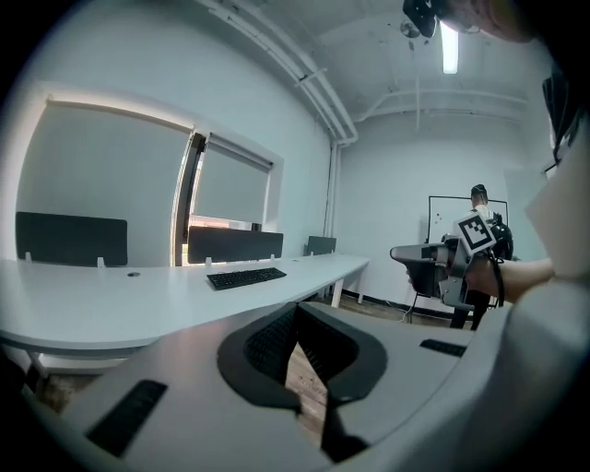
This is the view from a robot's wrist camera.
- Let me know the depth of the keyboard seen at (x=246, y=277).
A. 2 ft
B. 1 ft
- A
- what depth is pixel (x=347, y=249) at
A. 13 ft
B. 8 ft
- B
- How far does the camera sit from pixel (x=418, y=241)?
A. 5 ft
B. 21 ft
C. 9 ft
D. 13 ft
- A
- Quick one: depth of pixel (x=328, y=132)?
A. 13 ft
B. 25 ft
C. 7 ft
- C
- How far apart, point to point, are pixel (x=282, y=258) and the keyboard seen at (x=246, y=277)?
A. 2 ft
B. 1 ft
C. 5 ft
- A
